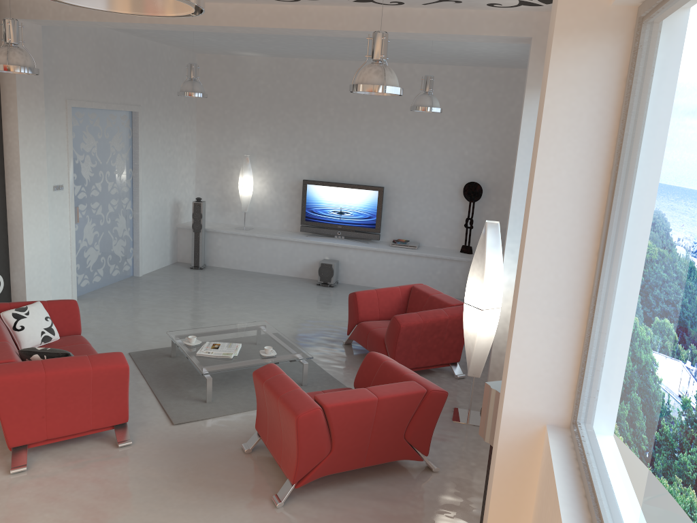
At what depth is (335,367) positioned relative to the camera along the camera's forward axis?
634 centimetres

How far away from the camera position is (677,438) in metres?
1.42

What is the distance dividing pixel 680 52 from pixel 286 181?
28.8 ft

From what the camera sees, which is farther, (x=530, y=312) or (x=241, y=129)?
(x=241, y=129)

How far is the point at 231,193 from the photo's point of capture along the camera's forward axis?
34.7 feet

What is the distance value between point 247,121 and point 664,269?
9268 mm

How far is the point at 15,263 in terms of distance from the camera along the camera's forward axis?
22.1ft

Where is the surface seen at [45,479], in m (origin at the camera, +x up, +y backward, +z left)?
(-1.47, -4.08, 2.05)

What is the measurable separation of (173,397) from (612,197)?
13.8ft

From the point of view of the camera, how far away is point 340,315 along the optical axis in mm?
8084

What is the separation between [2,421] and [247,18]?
154 inches

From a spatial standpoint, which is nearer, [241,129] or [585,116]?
[585,116]

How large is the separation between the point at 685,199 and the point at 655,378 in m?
0.49

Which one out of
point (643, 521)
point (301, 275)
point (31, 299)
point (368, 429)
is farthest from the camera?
point (301, 275)

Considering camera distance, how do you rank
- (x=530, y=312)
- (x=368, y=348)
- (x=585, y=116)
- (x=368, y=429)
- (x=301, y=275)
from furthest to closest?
(x=301, y=275)
(x=368, y=348)
(x=368, y=429)
(x=530, y=312)
(x=585, y=116)

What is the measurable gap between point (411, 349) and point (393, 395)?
202 centimetres

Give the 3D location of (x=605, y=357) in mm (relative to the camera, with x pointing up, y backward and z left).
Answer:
(-368, -2306, -982)

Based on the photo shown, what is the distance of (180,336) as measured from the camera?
6.09m

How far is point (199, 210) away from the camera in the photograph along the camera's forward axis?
9758 millimetres

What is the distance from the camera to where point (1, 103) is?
6.36 m

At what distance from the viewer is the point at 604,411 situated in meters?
2.21

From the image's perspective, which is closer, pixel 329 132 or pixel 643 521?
pixel 643 521

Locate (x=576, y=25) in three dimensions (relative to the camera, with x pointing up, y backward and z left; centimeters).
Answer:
(94, -242, -91)
